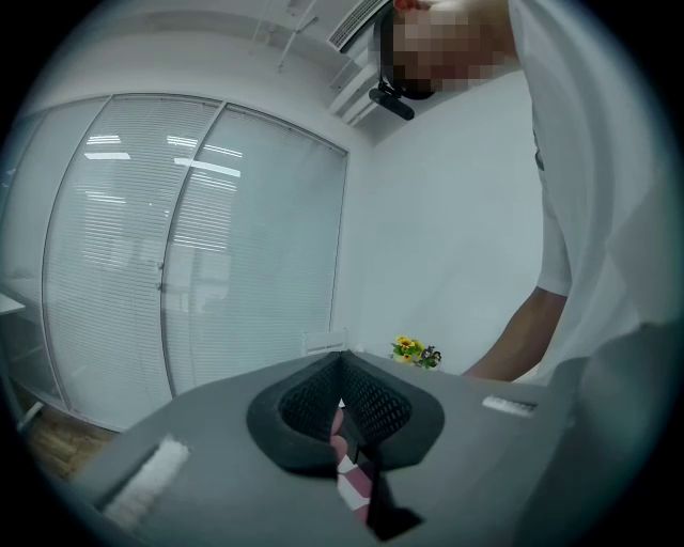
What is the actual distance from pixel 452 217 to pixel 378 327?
85.3 centimetres

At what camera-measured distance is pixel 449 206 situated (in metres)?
0.781

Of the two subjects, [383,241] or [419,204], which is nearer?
[419,204]

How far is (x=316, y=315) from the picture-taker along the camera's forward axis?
3.595ft

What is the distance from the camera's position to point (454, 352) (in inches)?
27.22

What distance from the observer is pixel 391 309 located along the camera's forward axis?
40.97 inches

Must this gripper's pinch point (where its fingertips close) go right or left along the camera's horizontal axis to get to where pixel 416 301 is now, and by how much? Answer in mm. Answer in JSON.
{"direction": "right", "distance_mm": 434}

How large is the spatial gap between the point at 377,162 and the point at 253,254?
1.248 m

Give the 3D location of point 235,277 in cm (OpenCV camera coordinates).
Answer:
(-59.3, 2.7, 80.2)

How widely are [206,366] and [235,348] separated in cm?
20.9

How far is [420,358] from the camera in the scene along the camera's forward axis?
64.6 cm

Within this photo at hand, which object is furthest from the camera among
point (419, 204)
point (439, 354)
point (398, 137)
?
point (398, 137)

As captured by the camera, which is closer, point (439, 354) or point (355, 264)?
point (439, 354)

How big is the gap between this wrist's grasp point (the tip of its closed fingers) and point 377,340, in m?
1.110

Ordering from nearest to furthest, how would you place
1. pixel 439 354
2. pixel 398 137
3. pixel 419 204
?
pixel 439 354, pixel 419 204, pixel 398 137

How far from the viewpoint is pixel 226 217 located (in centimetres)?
75.1

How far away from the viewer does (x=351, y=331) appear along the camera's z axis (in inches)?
48.91

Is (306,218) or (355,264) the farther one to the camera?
(355,264)

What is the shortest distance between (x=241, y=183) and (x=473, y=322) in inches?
57.35

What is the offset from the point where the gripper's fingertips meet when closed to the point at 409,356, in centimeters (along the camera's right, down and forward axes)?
(31.2, 34.6, 57.3)

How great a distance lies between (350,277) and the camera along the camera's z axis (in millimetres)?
1216

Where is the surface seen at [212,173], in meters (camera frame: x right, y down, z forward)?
(-0.731, -0.556, 0.674)

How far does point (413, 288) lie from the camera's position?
93.4 cm

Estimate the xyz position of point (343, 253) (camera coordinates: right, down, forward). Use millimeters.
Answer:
(8, -138, 1176)

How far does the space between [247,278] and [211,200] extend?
0.485 metres

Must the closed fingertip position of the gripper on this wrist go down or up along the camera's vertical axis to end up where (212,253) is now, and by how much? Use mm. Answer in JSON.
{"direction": "up", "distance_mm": 154}

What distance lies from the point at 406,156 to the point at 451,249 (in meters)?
0.793
